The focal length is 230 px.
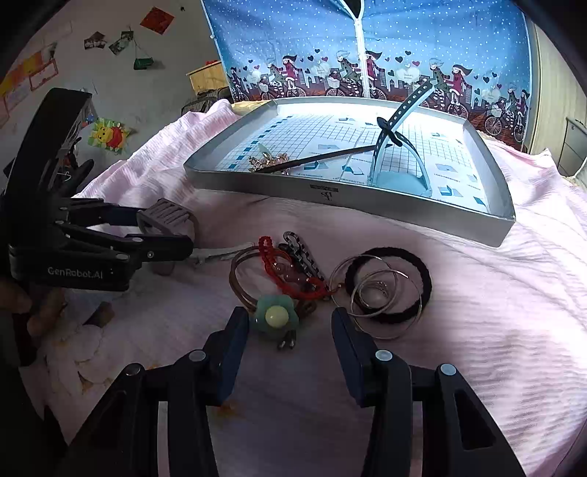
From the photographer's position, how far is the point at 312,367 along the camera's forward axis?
102 mm

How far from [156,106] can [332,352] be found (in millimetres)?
2433

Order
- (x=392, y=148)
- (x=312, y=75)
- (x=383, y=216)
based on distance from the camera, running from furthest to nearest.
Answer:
(x=312, y=75), (x=392, y=148), (x=383, y=216)

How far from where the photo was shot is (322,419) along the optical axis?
0.260 feet

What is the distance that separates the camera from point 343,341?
0.281 feet

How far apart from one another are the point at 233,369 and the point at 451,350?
11.1 centimetres

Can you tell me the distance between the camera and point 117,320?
112 mm

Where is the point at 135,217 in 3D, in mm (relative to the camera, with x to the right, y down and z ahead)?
(-146, -37, 174)

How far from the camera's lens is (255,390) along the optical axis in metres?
0.088

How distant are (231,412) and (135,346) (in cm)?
7.0

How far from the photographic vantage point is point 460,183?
0.180 metres

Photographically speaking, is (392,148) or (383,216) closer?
(383,216)

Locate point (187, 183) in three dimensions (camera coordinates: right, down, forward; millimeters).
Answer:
(-129, -91, 253)

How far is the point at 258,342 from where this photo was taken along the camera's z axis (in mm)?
109

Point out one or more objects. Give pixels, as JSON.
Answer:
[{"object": "flower ring", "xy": [275, 316]}]

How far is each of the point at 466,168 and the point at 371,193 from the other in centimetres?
16.8

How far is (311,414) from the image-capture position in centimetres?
8.1

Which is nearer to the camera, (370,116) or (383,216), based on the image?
(383,216)
